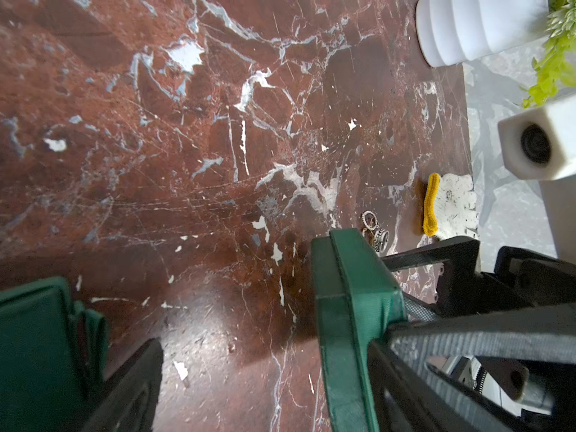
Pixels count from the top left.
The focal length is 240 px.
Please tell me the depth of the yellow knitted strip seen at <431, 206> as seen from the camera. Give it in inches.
13.1 in
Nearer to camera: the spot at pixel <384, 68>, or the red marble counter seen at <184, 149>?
the red marble counter seen at <184, 149>
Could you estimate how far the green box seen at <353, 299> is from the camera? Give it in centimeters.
10.5 cm
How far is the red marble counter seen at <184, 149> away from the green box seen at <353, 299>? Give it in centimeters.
10.9 cm
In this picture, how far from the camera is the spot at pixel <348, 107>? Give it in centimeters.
23.4 cm
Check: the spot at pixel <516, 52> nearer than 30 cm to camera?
no
